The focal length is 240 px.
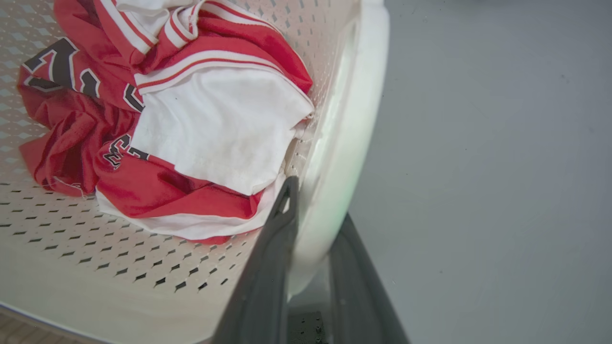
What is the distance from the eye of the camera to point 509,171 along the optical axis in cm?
38.5

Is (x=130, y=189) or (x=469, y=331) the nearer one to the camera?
(x=130, y=189)

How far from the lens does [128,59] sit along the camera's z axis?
0.213 m

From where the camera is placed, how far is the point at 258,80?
214 mm

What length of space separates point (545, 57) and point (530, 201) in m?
0.267

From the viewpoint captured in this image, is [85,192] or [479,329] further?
[479,329]

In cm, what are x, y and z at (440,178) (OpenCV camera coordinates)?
(22.1, 1.5, 38.3)

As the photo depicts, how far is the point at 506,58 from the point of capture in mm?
406

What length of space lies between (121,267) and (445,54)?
0.526 m

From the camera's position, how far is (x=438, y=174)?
38.5cm

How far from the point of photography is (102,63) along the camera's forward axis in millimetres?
226

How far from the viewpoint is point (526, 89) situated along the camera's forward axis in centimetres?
40.1

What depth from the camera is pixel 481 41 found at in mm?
407

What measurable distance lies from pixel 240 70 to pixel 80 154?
0.596 ft

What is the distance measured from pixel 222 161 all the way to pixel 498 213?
430 millimetres

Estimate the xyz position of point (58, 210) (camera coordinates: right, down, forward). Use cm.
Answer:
(-22.1, 3.7, 20.3)

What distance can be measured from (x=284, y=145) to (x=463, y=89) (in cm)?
36.0

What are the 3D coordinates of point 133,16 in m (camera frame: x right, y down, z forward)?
(-0.157, -0.141, 0.209)

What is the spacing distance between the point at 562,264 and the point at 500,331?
0.153 metres

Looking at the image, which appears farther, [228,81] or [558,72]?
[558,72]

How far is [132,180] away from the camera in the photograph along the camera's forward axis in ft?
0.684
